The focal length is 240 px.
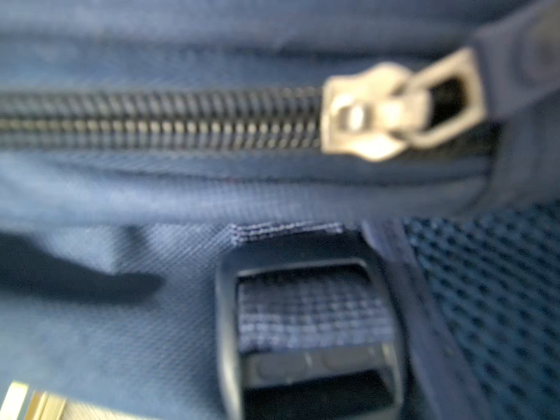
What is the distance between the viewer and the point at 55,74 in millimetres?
50

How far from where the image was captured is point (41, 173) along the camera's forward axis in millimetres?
52

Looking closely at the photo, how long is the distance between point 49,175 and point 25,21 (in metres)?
0.031

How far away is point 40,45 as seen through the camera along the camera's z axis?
49mm

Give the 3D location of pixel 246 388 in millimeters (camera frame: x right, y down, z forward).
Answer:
(-10, 50, 70)

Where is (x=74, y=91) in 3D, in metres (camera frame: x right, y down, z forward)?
(-0.046, -0.025, 0.049)

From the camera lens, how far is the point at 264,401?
7.0 centimetres

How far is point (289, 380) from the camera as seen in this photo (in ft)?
0.231

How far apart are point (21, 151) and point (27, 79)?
0.015 metres

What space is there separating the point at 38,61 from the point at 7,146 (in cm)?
1.9

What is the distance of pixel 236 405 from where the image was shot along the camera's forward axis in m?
0.061

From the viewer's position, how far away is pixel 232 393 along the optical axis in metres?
0.069

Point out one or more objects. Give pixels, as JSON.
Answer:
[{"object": "zipper", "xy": [373, 110]}]

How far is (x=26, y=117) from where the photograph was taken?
0.158ft
